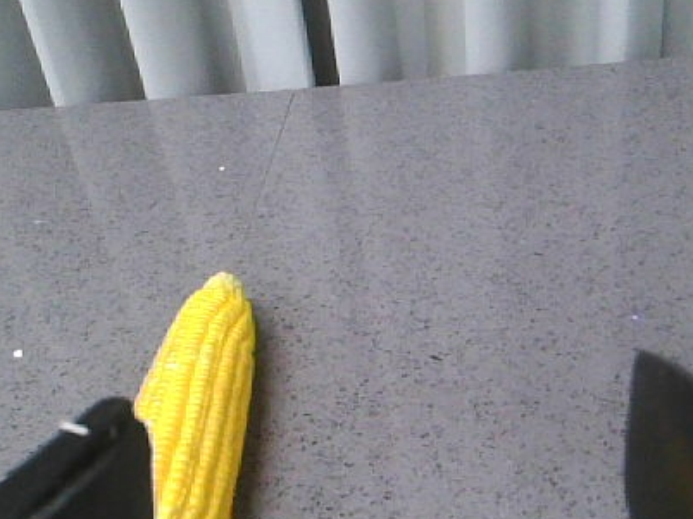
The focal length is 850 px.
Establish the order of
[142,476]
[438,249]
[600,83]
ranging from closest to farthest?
[142,476]
[438,249]
[600,83]

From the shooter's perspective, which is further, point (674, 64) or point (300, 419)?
point (674, 64)

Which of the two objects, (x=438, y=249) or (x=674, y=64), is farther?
(x=674, y=64)

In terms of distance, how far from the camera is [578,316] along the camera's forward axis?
1.471 ft

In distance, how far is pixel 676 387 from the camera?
0.358 feet

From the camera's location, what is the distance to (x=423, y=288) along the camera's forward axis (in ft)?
1.593

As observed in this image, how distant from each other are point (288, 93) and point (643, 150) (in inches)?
12.15

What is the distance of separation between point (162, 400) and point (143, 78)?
1.524 feet

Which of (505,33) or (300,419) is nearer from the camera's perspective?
(300,419)

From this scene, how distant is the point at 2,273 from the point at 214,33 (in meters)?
0.308

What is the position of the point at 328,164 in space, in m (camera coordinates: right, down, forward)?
(-0.013, -0.070, 0.625)

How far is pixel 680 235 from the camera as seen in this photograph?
0.497 meters

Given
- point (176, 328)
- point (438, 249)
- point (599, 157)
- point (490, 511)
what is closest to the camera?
point (490, 511)

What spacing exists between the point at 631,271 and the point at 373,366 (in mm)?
158

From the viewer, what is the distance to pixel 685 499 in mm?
98

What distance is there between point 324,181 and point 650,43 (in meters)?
0.321

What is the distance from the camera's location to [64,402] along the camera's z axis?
44.3cm

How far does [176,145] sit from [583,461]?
0.429 meters

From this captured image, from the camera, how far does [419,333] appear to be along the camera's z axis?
0.455 metres

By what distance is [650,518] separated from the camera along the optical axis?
0.362 ft

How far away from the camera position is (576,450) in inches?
14.83

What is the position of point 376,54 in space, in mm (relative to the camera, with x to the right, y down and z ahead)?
(27, -181, 741)

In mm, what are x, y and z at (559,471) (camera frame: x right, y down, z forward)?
(92, 91, 368)
